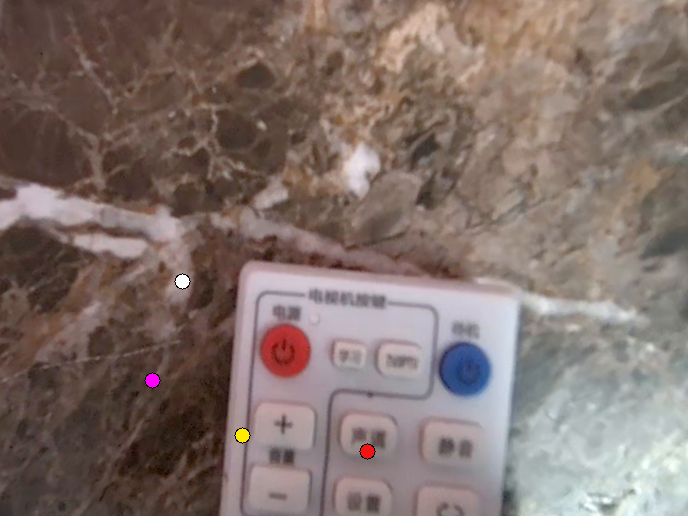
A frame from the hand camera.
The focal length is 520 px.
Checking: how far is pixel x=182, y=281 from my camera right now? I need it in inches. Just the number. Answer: 4.1
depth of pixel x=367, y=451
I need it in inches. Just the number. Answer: 3.6
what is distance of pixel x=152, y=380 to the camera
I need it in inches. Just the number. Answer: 4.1
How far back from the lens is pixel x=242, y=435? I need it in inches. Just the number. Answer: 3.6
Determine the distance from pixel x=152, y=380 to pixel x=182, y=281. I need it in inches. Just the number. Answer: 0.8
